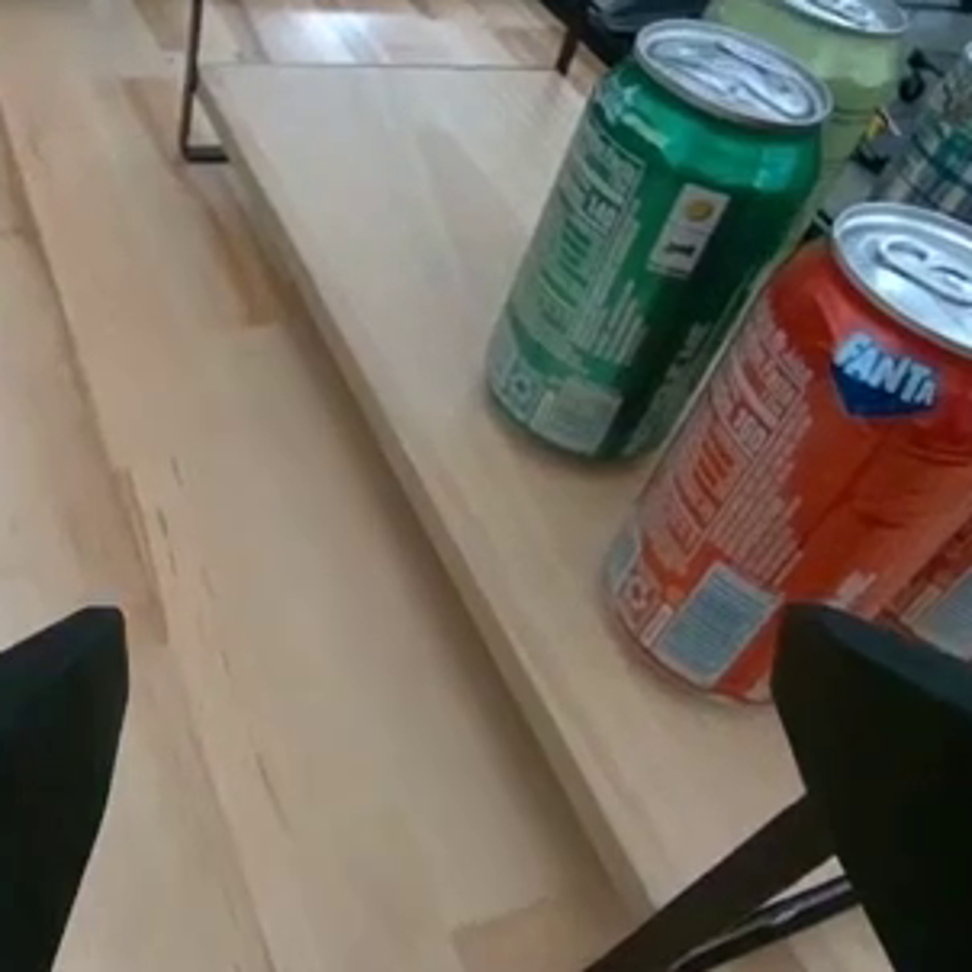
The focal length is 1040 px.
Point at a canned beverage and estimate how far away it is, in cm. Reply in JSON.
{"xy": [883, 387], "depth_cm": 21.2}
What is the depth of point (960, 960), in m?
0.079
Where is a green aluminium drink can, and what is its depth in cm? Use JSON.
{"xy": [683, 181], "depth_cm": 26.4}
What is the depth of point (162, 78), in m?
0.551
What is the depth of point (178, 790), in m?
0.281
